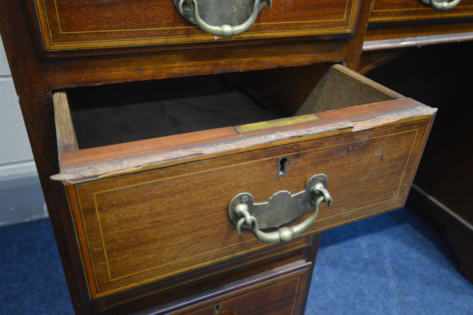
- Bigger in real life: the drawer front panel @ [205, 189] or the brass hardware @ [279, 210]?
A) the drawer front panel B) the brass hardware
- A
